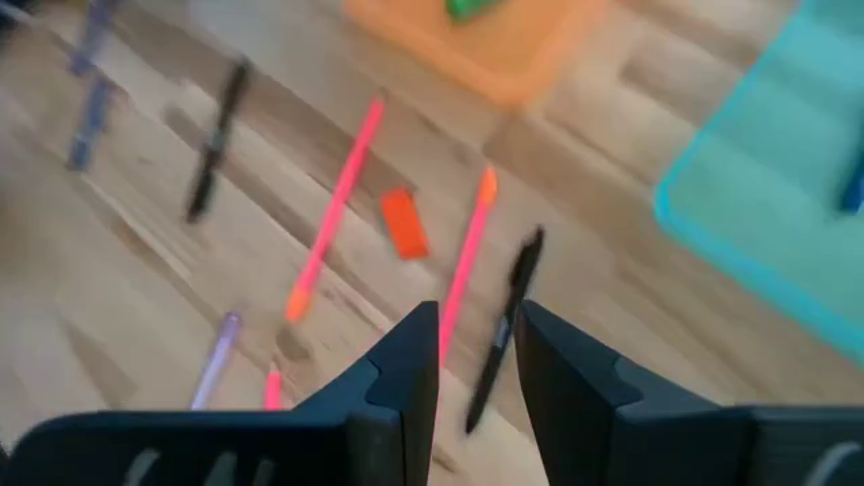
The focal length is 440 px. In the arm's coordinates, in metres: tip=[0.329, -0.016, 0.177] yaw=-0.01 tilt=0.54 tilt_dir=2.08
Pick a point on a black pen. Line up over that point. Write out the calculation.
Black pen: at (529, 255)
Spot straight below the gripper: (537, 300)
Error right in the picture ≈ -0.004 m
Error up in the picture ≈ 0.029 m
Picture right, in the arm's axes = (cos(yaw), sin(yaw)) = (cos(-0.01), sin(-0.01)) = (1.000, -0.010)
Picture up, in the arm's axes = (-sin(yaw), cos(yaw)) = (0.010, 1.000)
Move = error right × picture right + error up × picture up = -0.004 × (1.000, -0.010) + 0.029 × (0.010, 1.000) = (-0.004, 0.029) m
Goal = tip + move = (0.329, -0.016) + (-0.004, 0.029) = (0.325, 0.013) m
Length of the move = √((-0.004)² + 0.029²) = 0.029 m
Already lined up (within 0.02 m)? 0.029 ≥ 0.02, so no
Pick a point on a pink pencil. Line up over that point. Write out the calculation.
Pink pencil: at (301, 292)
Spot straight below the gripper: (537, 300)
Error right in the picture ≈ -0.171 m
Error up in the picture ≈ 0.003 m
Picture right, in the arm's axes = (cos(yaw), sin(yaw)) = (cos(-0.01), sin(-0.01)) = (1.000, -0.010)
Picture up, in the arm's axes = (-sin(yaw), cos(yaw)) = (0.010, 1.000)
Move = error right × picture right + error up × picture up = -0.171 × (1.000, -0.010) + 0.003 × (0.010, 1.000) = (-0.171, 0.005) m
Goal = tip + move = (0.329, -0.016) + (-0.171, 0.005) = (0.158, -0.011) m
Length of the move = √((-0.171)² + 0.005²) = 0.171 m
Already lined up (within 0.02 m)? 0.171 ≥ 0.02, so no
